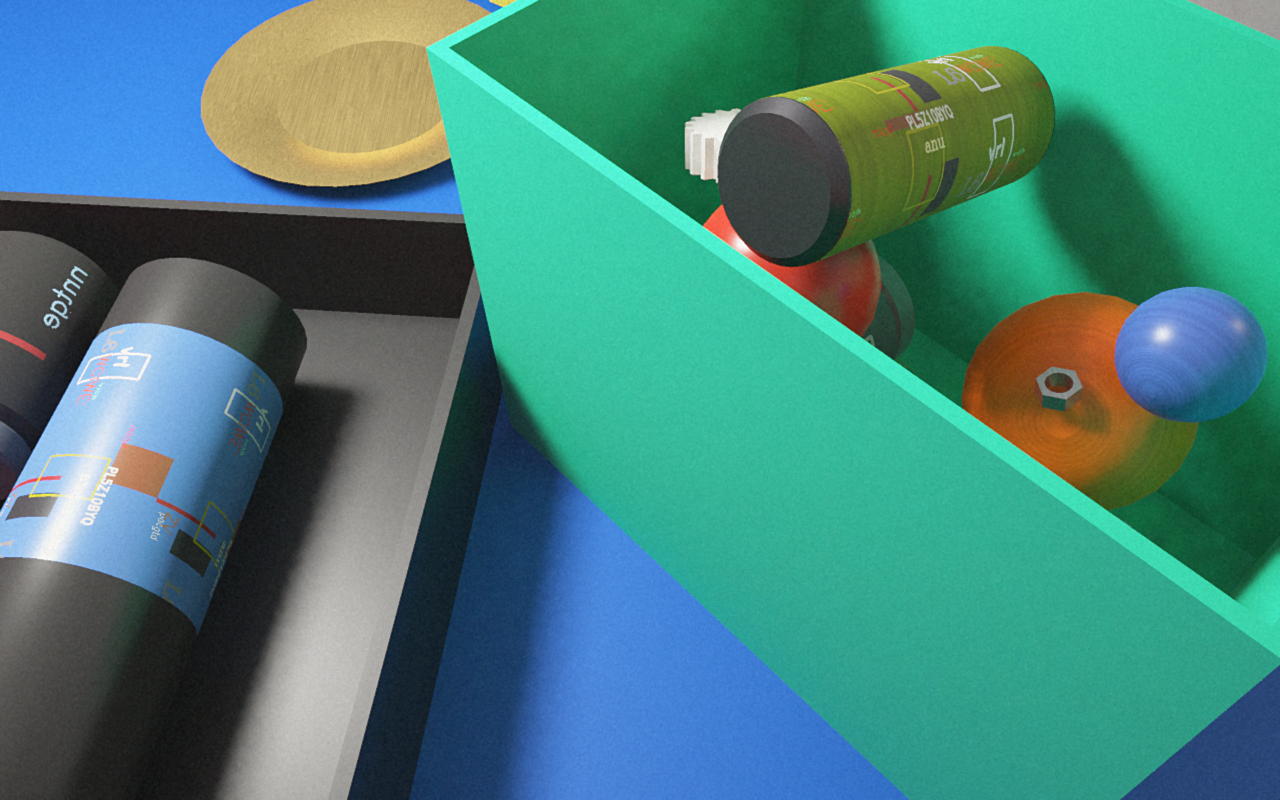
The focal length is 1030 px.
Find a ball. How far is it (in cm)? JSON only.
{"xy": [1191, 354], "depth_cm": 30.8}
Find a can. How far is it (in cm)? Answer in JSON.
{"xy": [880, 151], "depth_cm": 31.2}
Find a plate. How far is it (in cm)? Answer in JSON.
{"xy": [335, 91], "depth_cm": 68.8}
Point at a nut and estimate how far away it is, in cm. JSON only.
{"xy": [1058, 380], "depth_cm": 35.0}
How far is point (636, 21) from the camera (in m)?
0.405
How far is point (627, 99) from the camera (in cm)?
42.9
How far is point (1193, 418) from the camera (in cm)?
32.0
